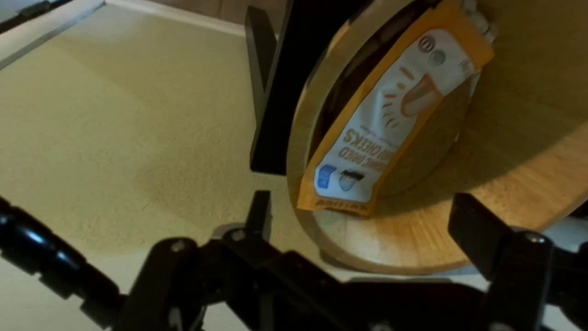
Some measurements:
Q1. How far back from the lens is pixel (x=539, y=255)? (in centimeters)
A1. That's 10.5 centimeters.

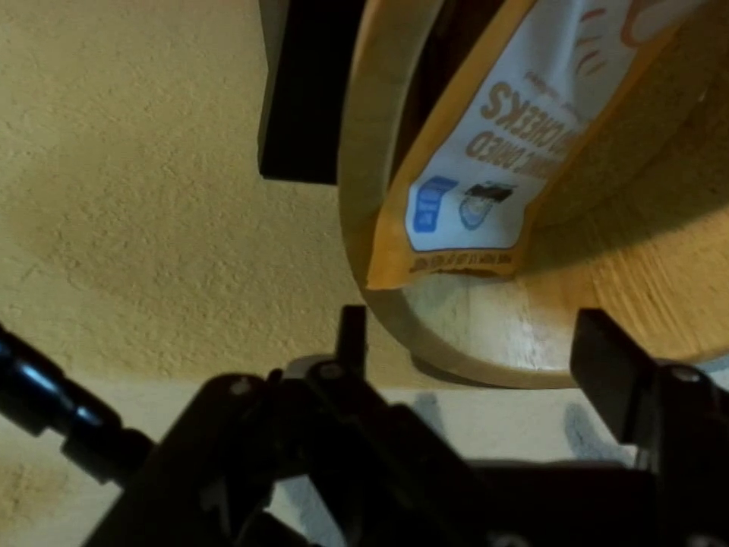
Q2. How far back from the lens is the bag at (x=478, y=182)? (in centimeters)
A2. That's 20.3 centimeters.

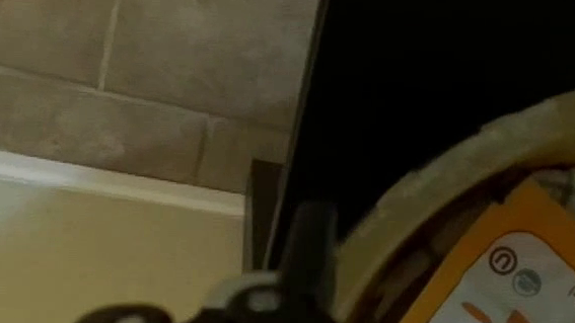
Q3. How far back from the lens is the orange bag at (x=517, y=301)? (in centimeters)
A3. That's 29.3 centimeters.

